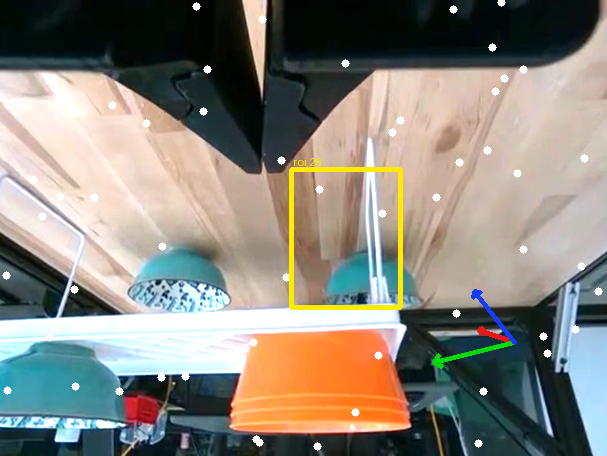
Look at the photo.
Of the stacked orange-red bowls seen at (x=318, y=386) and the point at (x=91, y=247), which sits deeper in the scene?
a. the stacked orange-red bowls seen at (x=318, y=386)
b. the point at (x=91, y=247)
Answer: b
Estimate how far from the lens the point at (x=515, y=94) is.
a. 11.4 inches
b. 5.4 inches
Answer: a
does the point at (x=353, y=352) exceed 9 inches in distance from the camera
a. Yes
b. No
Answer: a
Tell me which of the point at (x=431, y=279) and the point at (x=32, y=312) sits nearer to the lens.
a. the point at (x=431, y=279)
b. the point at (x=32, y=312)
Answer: a
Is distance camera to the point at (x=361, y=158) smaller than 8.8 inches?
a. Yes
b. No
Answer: b
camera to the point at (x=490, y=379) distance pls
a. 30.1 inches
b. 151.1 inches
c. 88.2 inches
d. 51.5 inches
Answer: a
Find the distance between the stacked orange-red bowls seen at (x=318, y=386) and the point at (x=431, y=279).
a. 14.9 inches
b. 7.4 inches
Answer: a
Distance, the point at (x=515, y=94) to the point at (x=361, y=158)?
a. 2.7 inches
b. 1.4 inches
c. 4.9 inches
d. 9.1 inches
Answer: c
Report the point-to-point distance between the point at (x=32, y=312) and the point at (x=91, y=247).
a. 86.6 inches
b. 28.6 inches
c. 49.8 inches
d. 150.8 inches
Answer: d
